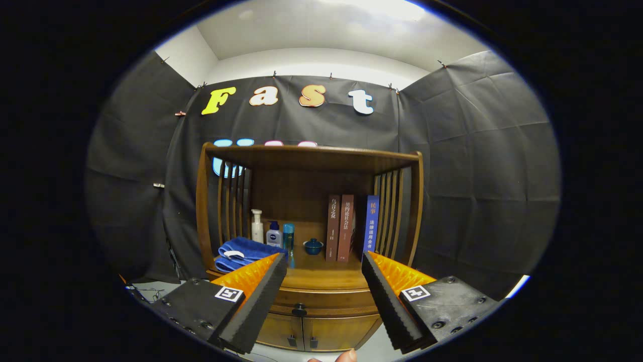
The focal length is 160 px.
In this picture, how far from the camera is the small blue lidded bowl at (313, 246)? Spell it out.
fifty-seven centimetres
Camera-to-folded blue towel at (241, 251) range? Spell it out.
forty-one centimetres
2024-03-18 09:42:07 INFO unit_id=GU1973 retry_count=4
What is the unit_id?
The unit_id is GU1973.
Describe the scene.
A wooden cabinet with an open shelf stands in front of dark fabric hung around the room. The shelf holds bottles, thick books and a blue cloth, and colourful letters are fixed to the fabric above. Two dark gripper jaws with orange parts reach in from the bottom.
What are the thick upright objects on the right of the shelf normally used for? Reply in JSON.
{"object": "books", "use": "reading"}
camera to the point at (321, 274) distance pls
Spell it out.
forty-three centimetres
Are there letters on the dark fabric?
Yes, colourful ones.
